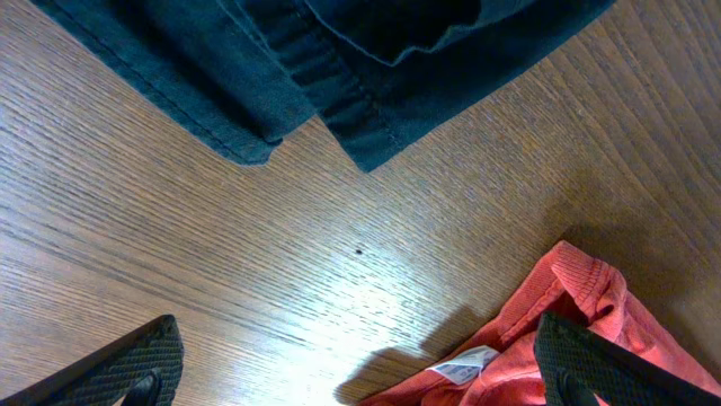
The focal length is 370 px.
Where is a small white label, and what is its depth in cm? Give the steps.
Pixel: (462, 368)
Endpoints: (444, 376), (497, 352)
Size in the image = sqrt((497 - 444)^2 + (376 - 352)^2) = 58 px
Real size: about 3.4 cm
Distance = focal length * real size / size in the image = 370 * 3.4 / 58 = 21.7 cm
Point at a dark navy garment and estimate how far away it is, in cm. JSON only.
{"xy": [246, 65], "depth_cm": 9.0}
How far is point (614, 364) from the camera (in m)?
0.067
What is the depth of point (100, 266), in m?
0.148
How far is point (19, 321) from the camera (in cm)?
15.6
